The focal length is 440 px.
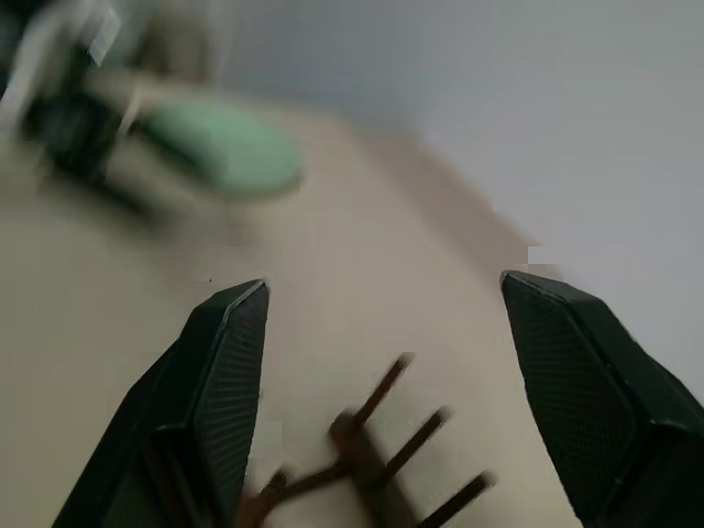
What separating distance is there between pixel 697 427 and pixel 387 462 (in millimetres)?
254

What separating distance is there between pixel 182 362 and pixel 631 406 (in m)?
0.066

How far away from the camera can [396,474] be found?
11.04 inches

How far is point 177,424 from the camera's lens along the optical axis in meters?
0.058

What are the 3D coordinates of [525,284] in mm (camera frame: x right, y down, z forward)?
(38, 4, 91)

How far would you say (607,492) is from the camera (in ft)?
0.214

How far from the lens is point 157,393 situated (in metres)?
0.063

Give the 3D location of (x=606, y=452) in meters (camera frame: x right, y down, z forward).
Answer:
(0.039, 0.029, 0.065)

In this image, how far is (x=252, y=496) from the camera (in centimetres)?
24.3

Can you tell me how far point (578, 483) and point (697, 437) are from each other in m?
0.023

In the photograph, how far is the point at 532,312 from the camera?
87 mm

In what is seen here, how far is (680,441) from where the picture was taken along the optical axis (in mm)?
57

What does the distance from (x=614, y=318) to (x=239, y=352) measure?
0.215 feet

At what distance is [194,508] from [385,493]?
0.782ft

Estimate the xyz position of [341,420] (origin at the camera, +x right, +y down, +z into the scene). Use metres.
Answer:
(-0.003, 0.109, 0.300)

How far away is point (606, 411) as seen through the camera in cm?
6.4

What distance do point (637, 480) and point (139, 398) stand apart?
7.3 cm

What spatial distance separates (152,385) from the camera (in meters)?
0.064
